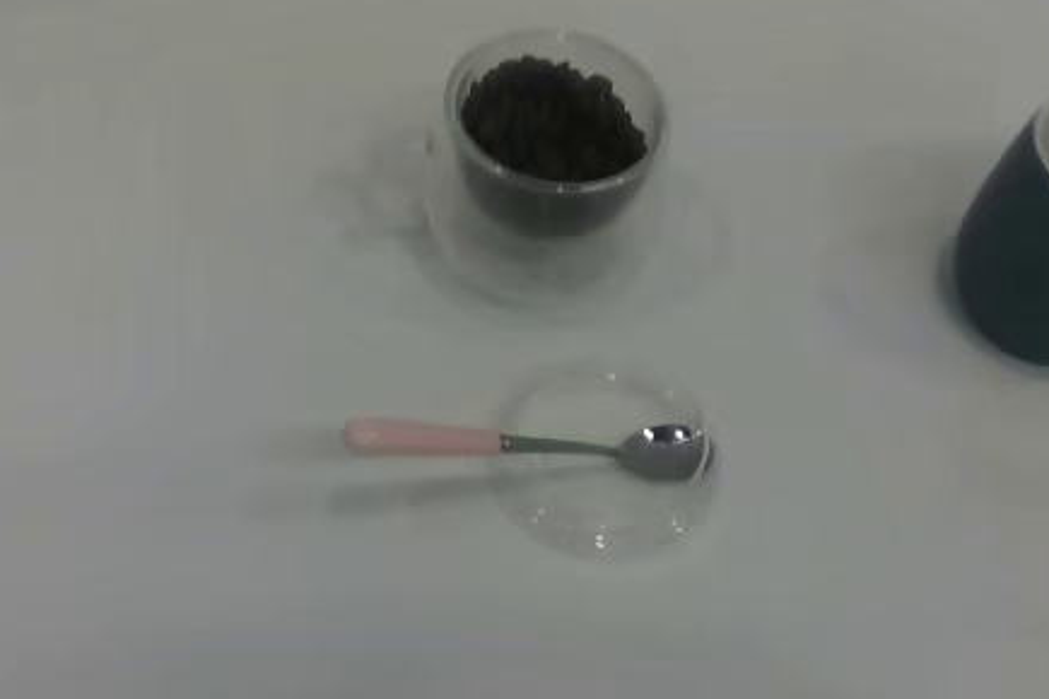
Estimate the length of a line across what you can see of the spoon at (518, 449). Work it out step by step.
Physical size ≈ 14.1 cm
Edges: (348, 447), (712, 453)
Size in pixels = sqrt((712 - 348)^2 + (453 - 447)^2) = 364 px
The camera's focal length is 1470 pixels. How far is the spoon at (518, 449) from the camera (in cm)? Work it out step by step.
Distance = focal length * physical size / size in pixels = 1470 * 14.1 / 364 = 56.9 cm
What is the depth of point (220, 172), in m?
0.627
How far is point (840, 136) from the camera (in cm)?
68.2
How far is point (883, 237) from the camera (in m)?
0.653
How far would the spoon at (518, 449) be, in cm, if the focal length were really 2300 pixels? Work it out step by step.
Distance = focal length * physical size / size in pixels = 2300 * 14.1 / 364 = 89.1 cm
